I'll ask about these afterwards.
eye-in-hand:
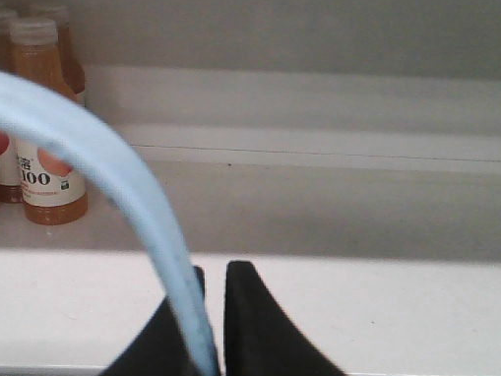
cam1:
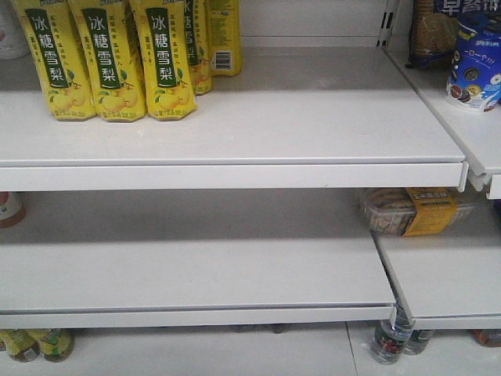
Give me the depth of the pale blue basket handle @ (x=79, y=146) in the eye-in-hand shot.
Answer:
8.0 cm
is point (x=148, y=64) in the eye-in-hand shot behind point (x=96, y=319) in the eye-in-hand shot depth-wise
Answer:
Yes
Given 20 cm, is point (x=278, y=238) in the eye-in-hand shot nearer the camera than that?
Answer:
No
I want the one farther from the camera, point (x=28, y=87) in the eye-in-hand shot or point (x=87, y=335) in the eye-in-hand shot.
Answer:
Point (x=87, y=335) in the eye-in-hand shot
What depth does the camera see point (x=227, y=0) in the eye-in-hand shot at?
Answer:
56.7 cm
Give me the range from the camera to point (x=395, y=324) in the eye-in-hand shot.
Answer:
41.8 cm
